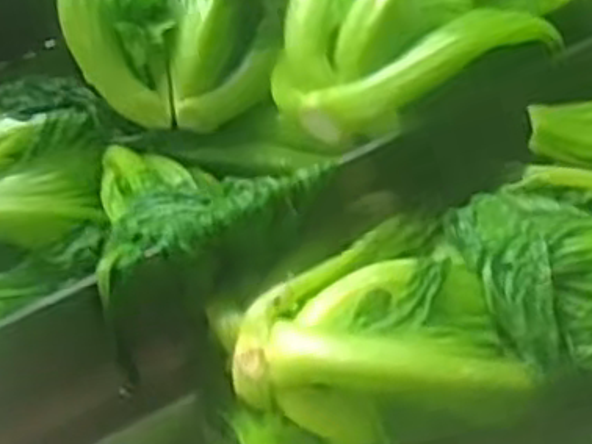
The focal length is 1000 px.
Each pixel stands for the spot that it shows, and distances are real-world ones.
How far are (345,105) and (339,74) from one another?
0.062ft

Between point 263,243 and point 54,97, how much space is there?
0.651 feet

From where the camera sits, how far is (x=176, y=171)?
59.2 centimetres

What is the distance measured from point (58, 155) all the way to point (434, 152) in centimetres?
23.2

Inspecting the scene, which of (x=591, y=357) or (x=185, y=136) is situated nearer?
(x=591, y=357)

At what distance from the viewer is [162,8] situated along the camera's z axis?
60.3cm

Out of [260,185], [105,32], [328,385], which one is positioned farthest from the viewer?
[105,32]

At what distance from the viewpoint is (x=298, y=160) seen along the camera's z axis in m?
0.61

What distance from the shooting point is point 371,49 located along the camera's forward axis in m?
0.54

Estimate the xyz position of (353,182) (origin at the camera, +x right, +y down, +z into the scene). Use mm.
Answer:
(33, -23, 574)

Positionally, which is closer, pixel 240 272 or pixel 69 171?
pixel 240 272

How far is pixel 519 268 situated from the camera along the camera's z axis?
1.581ft

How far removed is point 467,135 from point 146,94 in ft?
0.65

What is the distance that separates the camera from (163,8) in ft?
1.99

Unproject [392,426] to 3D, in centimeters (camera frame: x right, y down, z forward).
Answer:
(4.4, 9.4, 46.5)

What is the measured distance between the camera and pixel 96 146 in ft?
2.06

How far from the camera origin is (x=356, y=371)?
45.3 centimetres

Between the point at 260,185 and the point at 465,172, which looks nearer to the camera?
the point at 260,185

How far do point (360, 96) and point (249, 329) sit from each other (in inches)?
5.87

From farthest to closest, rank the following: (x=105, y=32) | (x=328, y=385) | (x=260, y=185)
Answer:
(x=105, y=32) > (x=260, y=185) > (x=328, y=385)

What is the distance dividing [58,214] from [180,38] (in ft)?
0.44

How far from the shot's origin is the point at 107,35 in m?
0.60

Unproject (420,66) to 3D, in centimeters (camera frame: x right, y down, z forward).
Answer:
(6.7, -8.3, 53.2)
